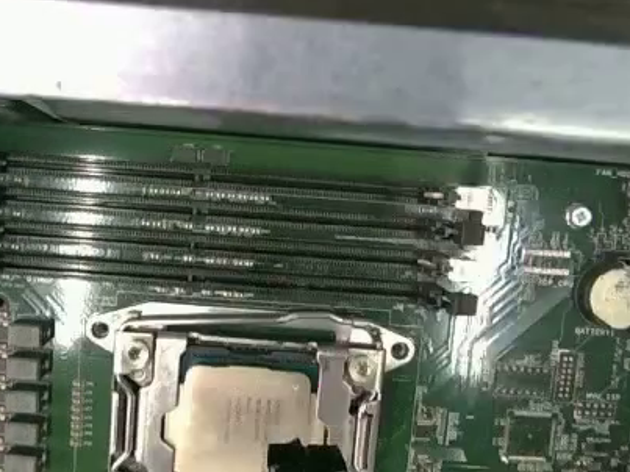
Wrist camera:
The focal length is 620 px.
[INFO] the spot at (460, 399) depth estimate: 20.5 centimeters
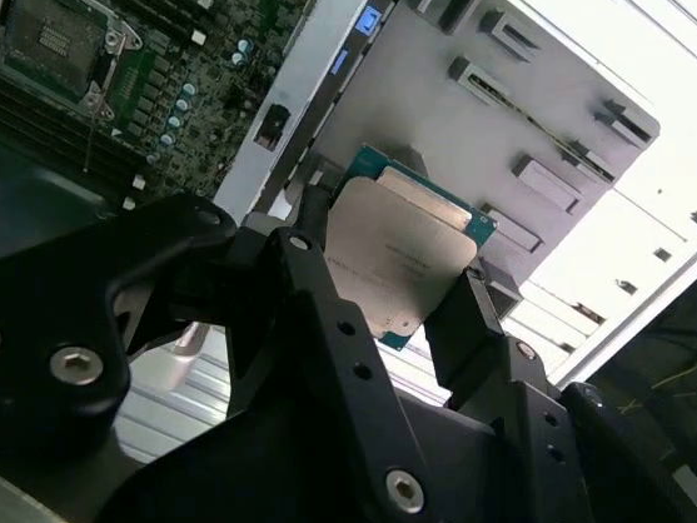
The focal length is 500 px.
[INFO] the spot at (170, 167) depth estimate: 37.8 centimeters
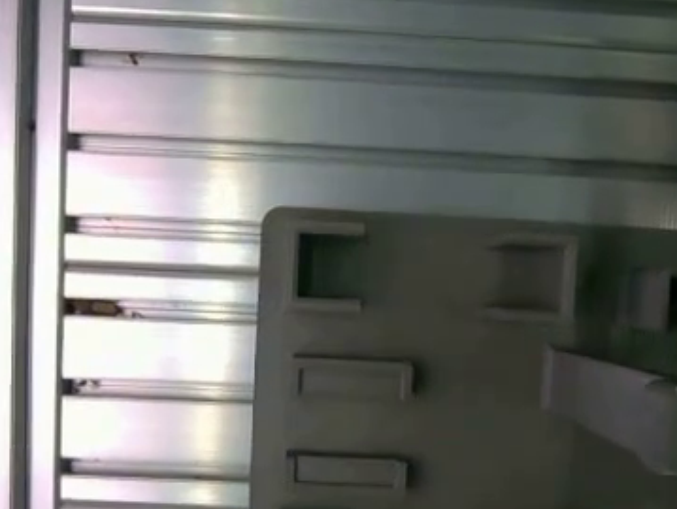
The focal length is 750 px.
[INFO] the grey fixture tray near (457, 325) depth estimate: 36.1 centimeters
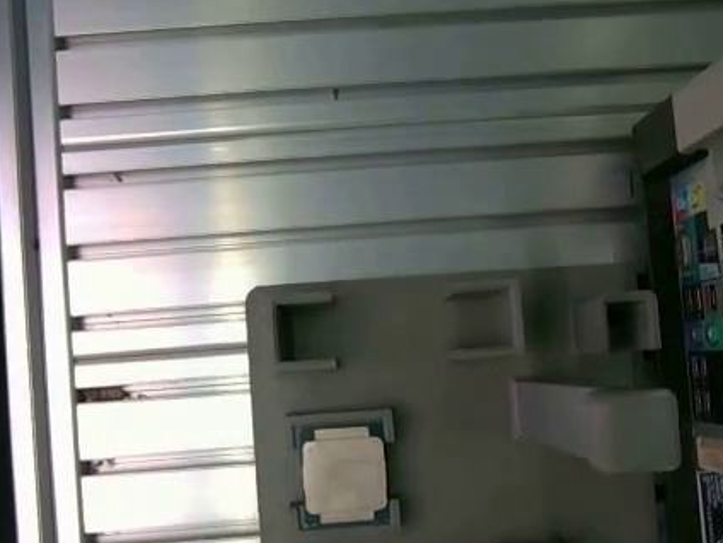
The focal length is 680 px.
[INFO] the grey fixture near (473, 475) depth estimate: 36.0 centimeters
